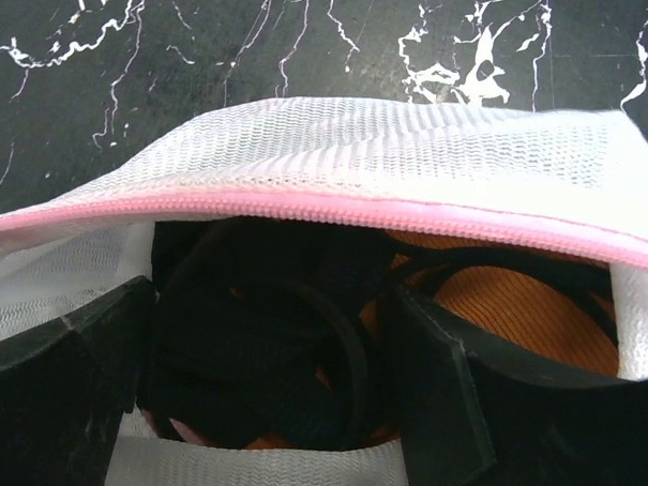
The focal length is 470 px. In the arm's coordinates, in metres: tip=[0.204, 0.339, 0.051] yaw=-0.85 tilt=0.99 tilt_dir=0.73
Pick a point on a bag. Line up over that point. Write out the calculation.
Bag: at (579, 212)
Where the gripper would land: (264, 288)
Error right in the picture ≈ 0.062 m
Error up in the picture ≈ 0.013 m
Picture right, in the arm's axes = (cos(yaw), sin(yaw)) = (cos(-0.85), sin(-0.85)) = (0.660, -0.751)
Picture up, in the arm's axes = (-sin(yaw), cos(yaw)) = (0.751, 0.660)
Move = error right * picture right + error up * picture up = 0.062 * (0.660, -0.751) + 0.013 * (0.751, 0.660) = (0.051, -0.038) m
New position = tip + move = (0.204, 0.339) + (0.051, -0.038) = (0.255, 0.301) m
Length of the move = sqrt(0.051^2 + (-0.038)^2) = 0.064 m
Lined up before the move (within 0.02 m)? 0.064 >= 0.02, so no
